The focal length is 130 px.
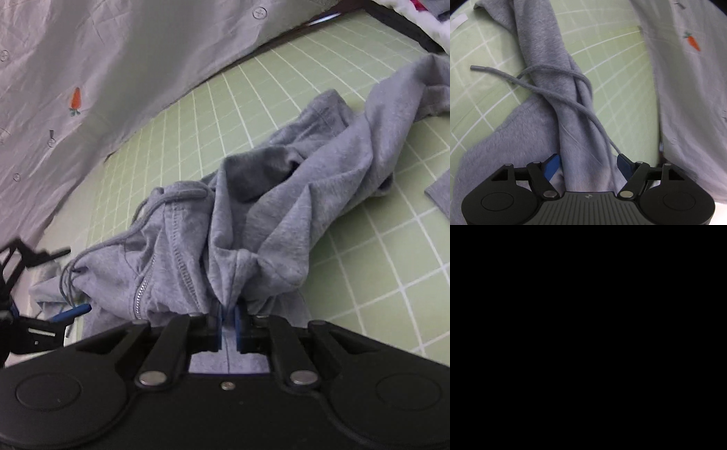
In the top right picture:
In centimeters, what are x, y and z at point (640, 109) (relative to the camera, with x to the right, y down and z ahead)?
(15.8, -3.9, 37.0)

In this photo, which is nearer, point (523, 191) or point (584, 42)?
point (523, 191)

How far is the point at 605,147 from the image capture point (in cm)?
16.8

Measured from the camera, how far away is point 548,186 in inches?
2.54

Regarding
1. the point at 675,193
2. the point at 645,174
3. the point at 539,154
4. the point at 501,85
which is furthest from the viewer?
the point at 539,154

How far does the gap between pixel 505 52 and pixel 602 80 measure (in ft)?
0.581

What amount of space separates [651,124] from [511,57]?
1.635 feet

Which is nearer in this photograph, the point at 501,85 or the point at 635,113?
the point at 501,85

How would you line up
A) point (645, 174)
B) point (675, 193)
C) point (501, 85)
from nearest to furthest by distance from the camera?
point (675, 193)
point (645, 174)
point (501, 85)

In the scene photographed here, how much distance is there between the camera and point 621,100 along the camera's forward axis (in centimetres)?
28.9

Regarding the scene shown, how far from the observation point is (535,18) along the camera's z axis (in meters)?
0.102

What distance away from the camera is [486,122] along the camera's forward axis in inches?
4.54

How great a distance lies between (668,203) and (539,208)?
0.204 ft

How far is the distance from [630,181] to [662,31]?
1.377 feet

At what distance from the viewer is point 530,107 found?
0.149 meters

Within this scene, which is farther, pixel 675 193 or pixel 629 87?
pixel 629 87

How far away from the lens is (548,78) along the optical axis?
0.459 feet

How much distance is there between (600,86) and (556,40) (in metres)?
0.127

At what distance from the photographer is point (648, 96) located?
0.406 metres

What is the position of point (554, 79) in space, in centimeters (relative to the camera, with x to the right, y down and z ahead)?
(-4.1, -5.0, 14.2)

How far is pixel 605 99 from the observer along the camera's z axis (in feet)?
0.816

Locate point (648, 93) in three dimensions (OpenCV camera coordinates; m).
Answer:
(0.205, -0.098, 0.401)

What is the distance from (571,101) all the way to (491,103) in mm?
98
